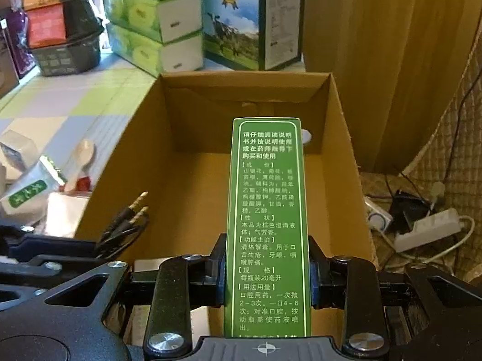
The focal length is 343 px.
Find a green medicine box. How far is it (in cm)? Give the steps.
Position in the image: (266, 210)
Edges: (227, 227), (307, 227)
Size in pixels = 307 - 227 = 80 px
True size ≈ 2.7 cm
Distance from the camera = focal length · true size / size in pixels = 343 · 2.7 / 80 = 11.6 cm
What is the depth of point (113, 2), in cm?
62.0
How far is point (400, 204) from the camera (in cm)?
79.0
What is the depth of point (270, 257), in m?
0.108
